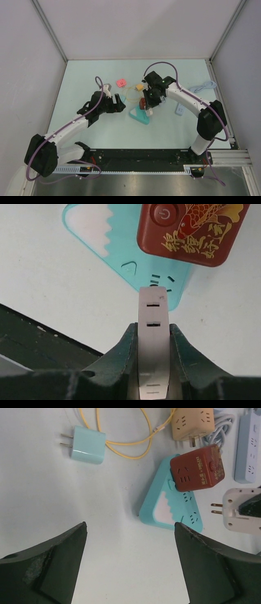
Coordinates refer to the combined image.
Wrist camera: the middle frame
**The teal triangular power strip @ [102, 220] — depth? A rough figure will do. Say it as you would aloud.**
one hundred ninety-one millimetres

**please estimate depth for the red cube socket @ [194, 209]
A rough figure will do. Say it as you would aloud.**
one hundred thirteen millimetres

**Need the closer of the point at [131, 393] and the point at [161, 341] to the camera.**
the point at [131, 393]

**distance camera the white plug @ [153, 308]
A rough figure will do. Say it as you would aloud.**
one hundred twenty-eight millimetres

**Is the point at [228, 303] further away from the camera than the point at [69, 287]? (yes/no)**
no

